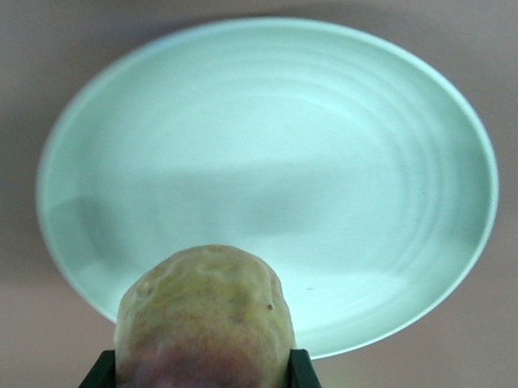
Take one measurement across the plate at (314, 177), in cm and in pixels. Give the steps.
Physical size ≈ 20.8 cm
Edges: (48, 139), (492, 222)
Apparent size = √((492 − 48)² + (222 − 139)²) = 452 px
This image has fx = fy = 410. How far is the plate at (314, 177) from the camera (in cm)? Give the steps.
Distance = focal length × physical size / apparent size = 410 × 20.8 / 452 = 18.9 cm
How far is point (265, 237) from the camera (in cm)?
22.9
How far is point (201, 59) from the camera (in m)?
0.16
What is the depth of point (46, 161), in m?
0.18
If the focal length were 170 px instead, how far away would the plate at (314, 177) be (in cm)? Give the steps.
Distance = focal length × physical size / apparent size = 170 × 20.8 / 452 = 7.8 cm
